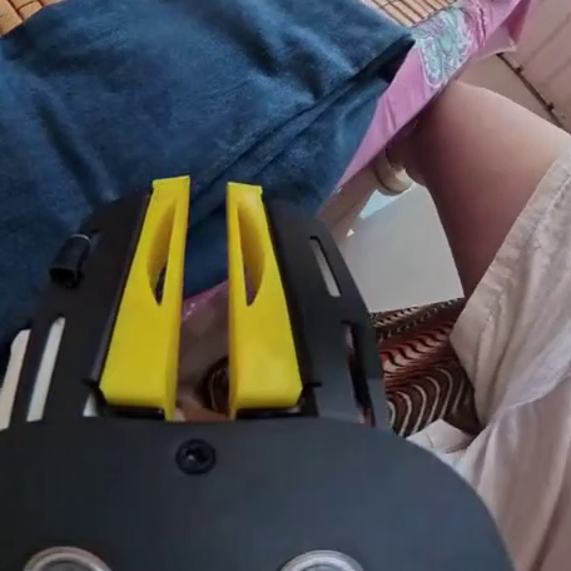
The camera sees the point at column 386, row 114 at a depth of 0.30 metres.
The direct distance between the point at column 472, row 9 and the point at column 522, row 227 works out to 0.39 metres.
The camera is separated from the point at column 21, row 276 by 0.14 metres.
Comparing the point at column 70, row 321 with the point at column 472, row 9, the object at greater depth is the point at column 472, row 9.
The estimated depth of the point at column 486, row 242 from the camera is 0.31 metres.
